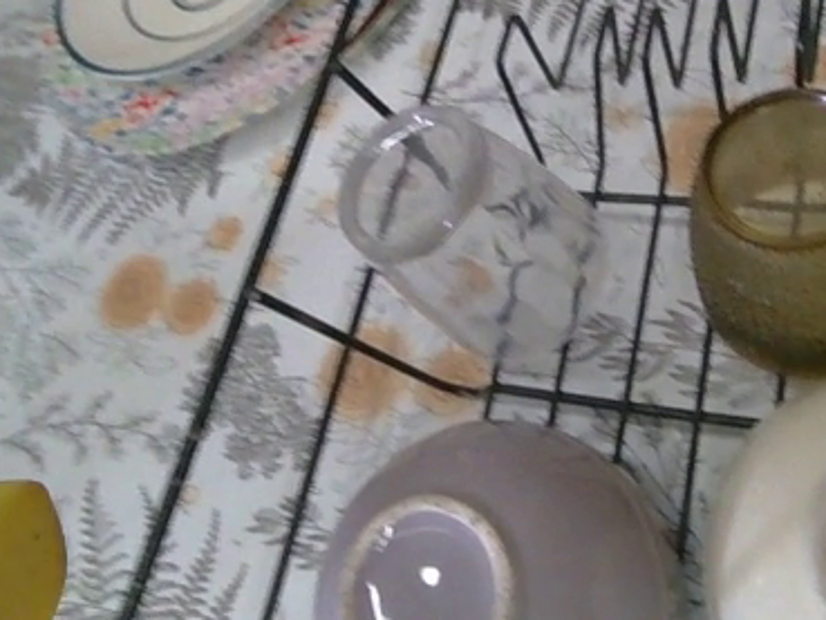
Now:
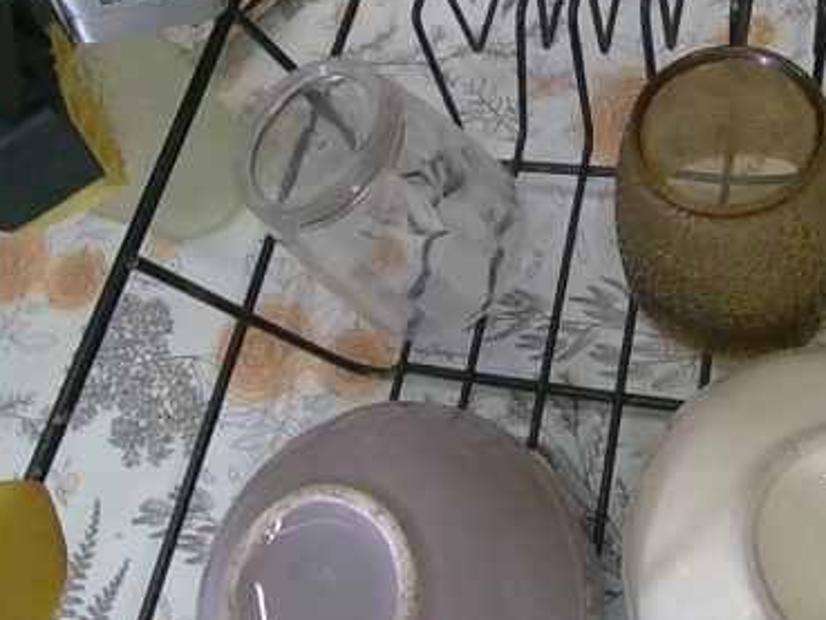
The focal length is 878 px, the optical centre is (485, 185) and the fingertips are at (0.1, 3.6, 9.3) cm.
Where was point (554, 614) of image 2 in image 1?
[640, 618]
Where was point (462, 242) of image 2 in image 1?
[546, 271]
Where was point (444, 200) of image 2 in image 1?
[529, 232]
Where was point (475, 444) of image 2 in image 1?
[563, 460]
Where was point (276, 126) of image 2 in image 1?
[375, 168]
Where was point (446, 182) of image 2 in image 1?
[530, 216]
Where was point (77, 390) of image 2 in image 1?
[205, 411]
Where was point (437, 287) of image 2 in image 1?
[524, 313]
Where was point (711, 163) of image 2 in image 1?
[782, 192]
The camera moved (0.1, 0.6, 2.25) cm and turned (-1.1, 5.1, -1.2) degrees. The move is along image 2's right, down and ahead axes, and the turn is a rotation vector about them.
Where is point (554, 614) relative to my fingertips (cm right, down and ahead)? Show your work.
Same point in image 1: (640, 618)
Lens distortion: small, but there's too little parallax to triangulate reliably
Depth ≈ 21.7 cm
Right of the camera = (x − centre x) × depth / focal length = (554 − 485) × 21.7 / 878 = 1.7 cm
Down from the camera = (y − centre y) × depth / focal length = (614 − 185) × 21.7 / 878 = 10.6 cm
Offset = (right, down, depth) − fingertips = (1.7, 10.6, 21.7) − (0.1, 3.6, 9.3) = (1.6, 7.0, 12.4) cm
Between the fingers? no
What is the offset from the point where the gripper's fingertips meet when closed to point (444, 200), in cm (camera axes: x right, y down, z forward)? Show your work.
Same point in image 1: (529, 232)
Lens distortion: small, but there's too little parallax to triangulate reliably
Depth ≈ 26.2 cm
Right of the camera = (x − centre x) × depth / focal length = (444 − 485) × 26.2 / 878 = -1.2 cm
Down from the camera = (y − centre y) × depth / focal length = (200 − 185) × 26.2 / 878 = 0.4 cm
Offset = (right, down, depth) − fingertips = (-1.2, 0.4, 26.2) − (0.1, 3.6, 9.3) = (-1.3, -3.2, 16.9) cm
Between the fingers? no
